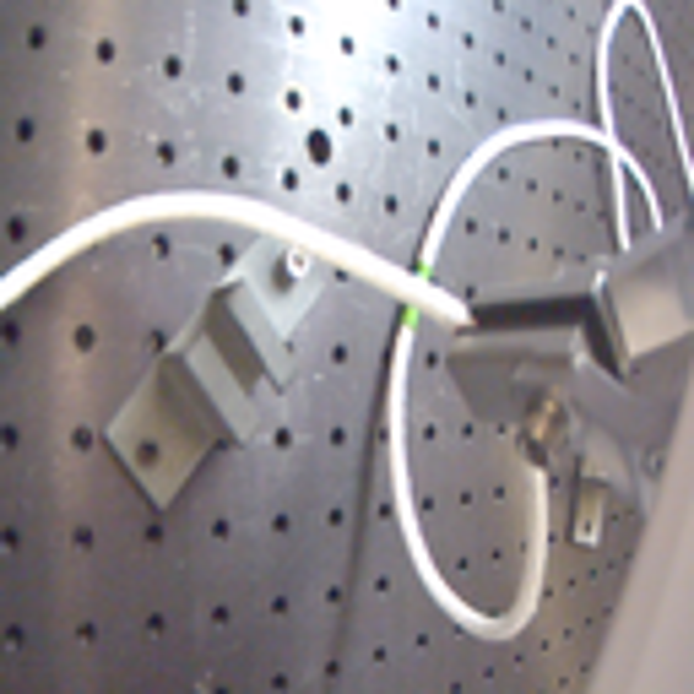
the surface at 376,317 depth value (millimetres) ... 237
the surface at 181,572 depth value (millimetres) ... 189
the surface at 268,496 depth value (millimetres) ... 208
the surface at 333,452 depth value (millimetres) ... 225
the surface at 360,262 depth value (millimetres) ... 157
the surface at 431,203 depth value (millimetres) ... 255
